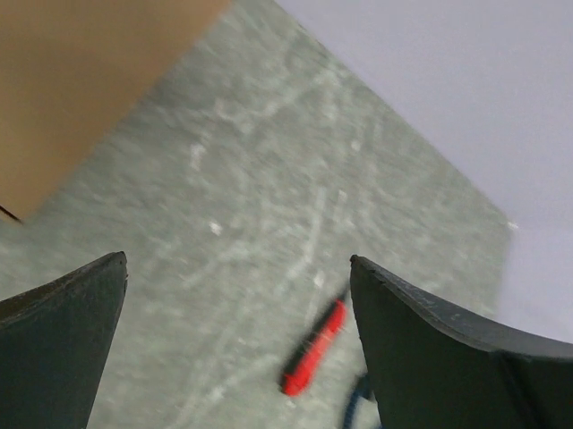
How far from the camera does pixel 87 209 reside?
0.316m

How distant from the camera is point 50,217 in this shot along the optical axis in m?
0.297

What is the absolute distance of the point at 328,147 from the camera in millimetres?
517

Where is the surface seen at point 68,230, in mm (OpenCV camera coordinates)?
(-182, 13, 307)

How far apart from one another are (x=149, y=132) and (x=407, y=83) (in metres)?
0.370

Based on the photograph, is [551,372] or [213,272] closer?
[551,372]

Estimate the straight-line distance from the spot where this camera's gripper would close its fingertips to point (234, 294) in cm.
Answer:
28.9

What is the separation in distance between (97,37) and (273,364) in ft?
1.284

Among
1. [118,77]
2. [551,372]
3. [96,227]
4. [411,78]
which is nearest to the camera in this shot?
[551,372]

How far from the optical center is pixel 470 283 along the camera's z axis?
83.4 centimetres

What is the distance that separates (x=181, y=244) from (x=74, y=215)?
0.342 feet

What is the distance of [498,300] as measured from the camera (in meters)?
0.936

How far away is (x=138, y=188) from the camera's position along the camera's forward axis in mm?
345

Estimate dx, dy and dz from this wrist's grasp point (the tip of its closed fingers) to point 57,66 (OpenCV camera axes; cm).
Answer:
(-13.3, -11.7, 9.5)

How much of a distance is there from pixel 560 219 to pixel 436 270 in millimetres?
359

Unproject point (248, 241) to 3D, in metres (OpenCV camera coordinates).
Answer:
(-0.044, 0.031, 0.435)

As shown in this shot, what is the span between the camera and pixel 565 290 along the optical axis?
0.896 meters

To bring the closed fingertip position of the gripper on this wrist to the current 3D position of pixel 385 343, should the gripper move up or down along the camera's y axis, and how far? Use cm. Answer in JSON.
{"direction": "down", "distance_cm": 1.8}

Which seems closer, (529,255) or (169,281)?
(169,281)

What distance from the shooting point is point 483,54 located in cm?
46.4

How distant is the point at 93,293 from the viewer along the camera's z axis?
0.372 ft

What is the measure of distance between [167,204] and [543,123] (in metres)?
0.523

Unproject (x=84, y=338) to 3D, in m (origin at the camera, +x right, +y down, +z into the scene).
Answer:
(-0.059, 0.037, 0.108)

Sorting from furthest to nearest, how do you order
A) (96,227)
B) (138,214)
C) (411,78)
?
1. (411,78)
2. (138,214)
3. (96,227)

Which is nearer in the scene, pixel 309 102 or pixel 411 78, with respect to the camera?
pixel 309 102

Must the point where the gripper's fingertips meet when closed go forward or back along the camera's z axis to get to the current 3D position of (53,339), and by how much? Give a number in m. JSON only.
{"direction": "back", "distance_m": 0.058}

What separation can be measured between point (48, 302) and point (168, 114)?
11.92 inches
